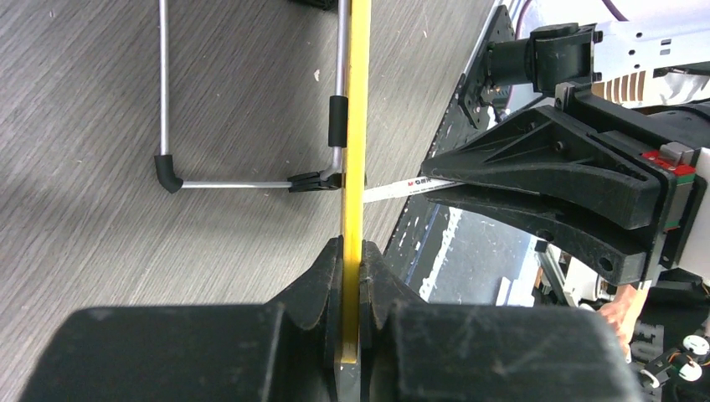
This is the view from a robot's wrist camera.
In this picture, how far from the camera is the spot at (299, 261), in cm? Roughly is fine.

33 centimeters

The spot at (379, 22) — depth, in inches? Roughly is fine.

15 inches

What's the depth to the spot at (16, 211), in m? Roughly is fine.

0.19 meters

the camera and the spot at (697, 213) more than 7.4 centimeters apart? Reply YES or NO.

YES

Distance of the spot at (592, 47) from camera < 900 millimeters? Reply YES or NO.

YES

